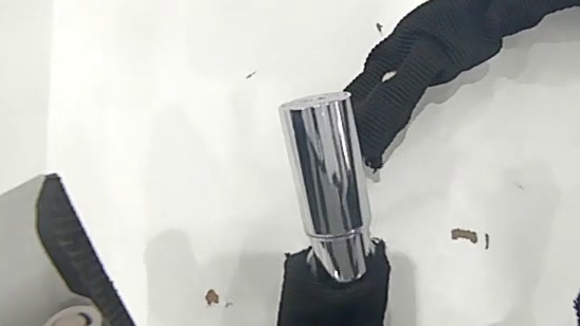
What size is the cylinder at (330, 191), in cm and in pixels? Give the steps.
Real span ≈ 4.6 cm
Endpoints: (314, 97), (347, 281)
Span in pixels = sqrt((347 - 314)^2 + (281 - 97)^2) = 187 px
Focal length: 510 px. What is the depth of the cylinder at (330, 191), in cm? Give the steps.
Depth = focal length * real span / span in pixels = 510 * 4.6 / 187 = 12.5 cm
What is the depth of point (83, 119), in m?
0.178
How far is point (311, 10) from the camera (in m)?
0.180
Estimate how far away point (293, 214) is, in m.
0.165
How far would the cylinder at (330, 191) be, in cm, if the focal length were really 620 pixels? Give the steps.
Depth = focal length * real span / span in pixels = 620 * 4.6 / 187 = 15.3 cm
